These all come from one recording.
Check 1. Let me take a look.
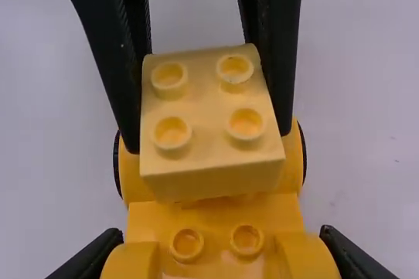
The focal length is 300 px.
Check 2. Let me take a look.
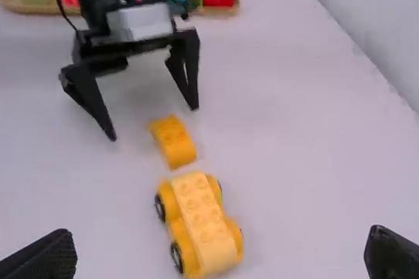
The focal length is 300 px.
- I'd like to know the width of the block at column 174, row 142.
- 0.037 meters.
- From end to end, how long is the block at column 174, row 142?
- 0.059 meters.
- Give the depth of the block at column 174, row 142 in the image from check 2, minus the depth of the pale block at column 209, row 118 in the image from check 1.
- 0.248 meters.
